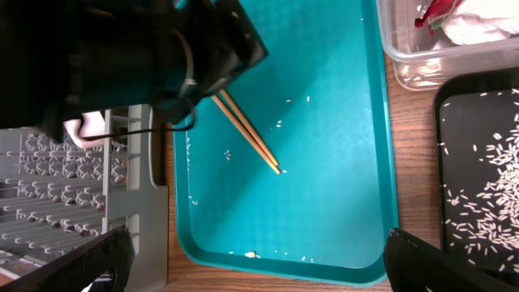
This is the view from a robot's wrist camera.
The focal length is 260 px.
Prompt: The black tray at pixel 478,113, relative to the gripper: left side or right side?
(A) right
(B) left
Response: (A) right

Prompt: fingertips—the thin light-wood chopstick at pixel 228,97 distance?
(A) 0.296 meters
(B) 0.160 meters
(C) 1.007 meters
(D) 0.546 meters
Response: (A) 0.296 meters

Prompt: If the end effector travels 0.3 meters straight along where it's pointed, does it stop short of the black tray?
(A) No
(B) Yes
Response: (A) No

